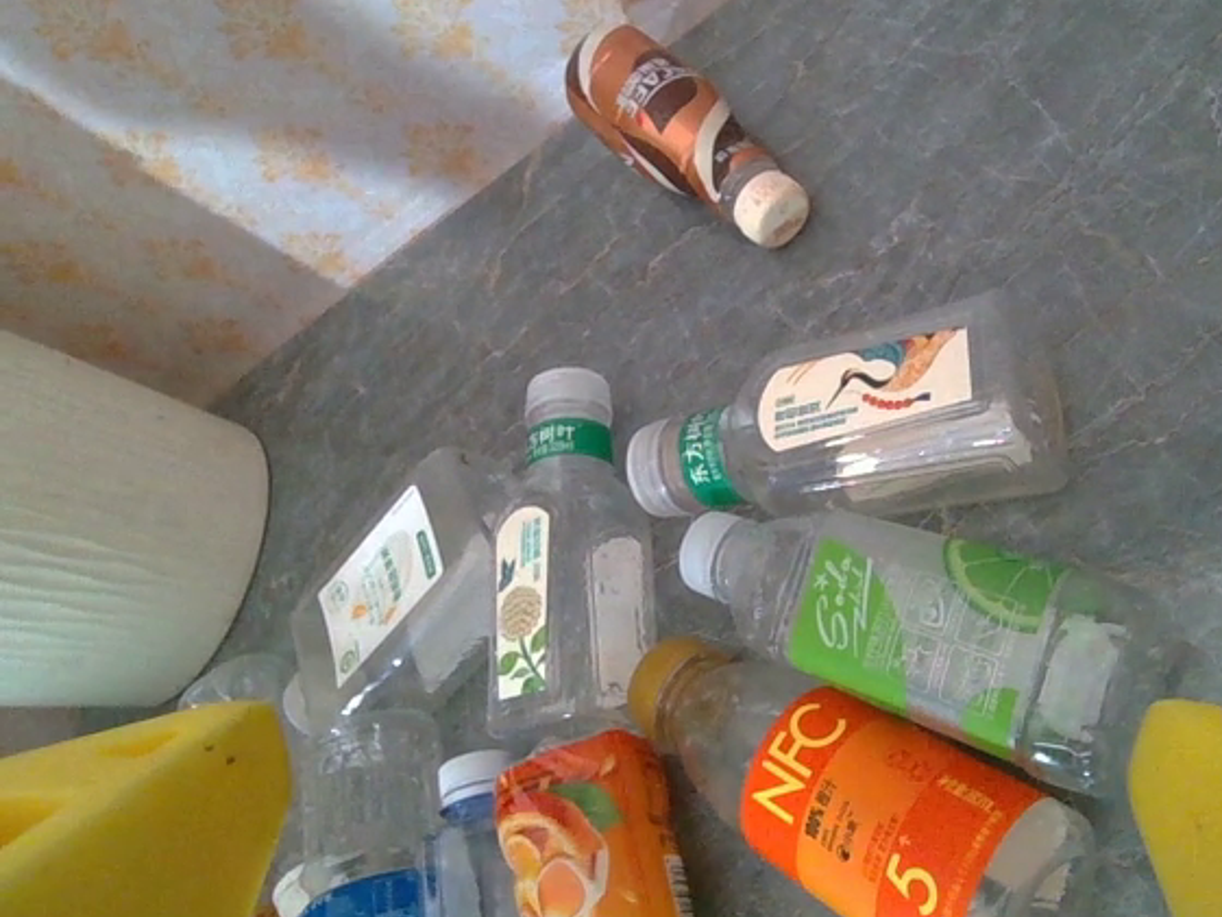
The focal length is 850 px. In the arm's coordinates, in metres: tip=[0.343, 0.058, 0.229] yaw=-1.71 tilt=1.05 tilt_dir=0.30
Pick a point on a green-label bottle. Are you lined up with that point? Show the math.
Green-label bottle: pixel (915, 634)
Going straight down, the gripper lands at: (1103, 788)
Error right in the picture ≈ -0.039 m
Error up in the picture ≈ 0.041 m
Picture right, in the arm's axes = (cos(yaw), sin(yaw)) = (cos(-1.71), sin(-1.71)) = (-0.139, -0.990)
Picture up, in the arm's axes = (-sin(yaw), cos(yaw)) = (0.990, -0.139)
Move = error right · picture right + error up · picture up = -0.039 · (-0.139, -0.990) + 0.041 · (0.990, -0.139) = (0.046, 0.033) m
Target = tip + move = (0.343, 0.058) + (0.046, 0.033) = (0.389, 0.091) m
Distance to move = √(0.046² + 0.033²) = 0.057 m
Lined up (within 0.02 m)? 0.057 ≥ 0.02, so no
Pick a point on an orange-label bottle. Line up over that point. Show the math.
Orange-label bottle: pixel (894, 807)
Going straight down, the gripper lands at: (1103, 788)
Error right in the picture ≈ -0.051 m
Error up in the picture ≈ -0.003 m
Picture right, in the arm's axes = (cos(yaw), sin(yaw)) = (cos(-1.71), sin(-1.71)) = (-0.139, -0.990)
Picture up, in the arm's axes = (-sin(yaw), cos(yaw)) = (0.990, -0.139)
Move = error right · picture right + error up · picture up = -0.051 · (-0.139, -0.990) + (-0.003) · (0.990, -0.139) = (0.004, 0.051) m
Target = tip + move = (0.343, 0.058) + (0.004, 0.051) = (0.347, 0.109) m
Distance to move = √(0.004² + 0.051²) = 0.051 m
Already lined up (within 0.02 m)? 0.051 ≥ 0.02, so no
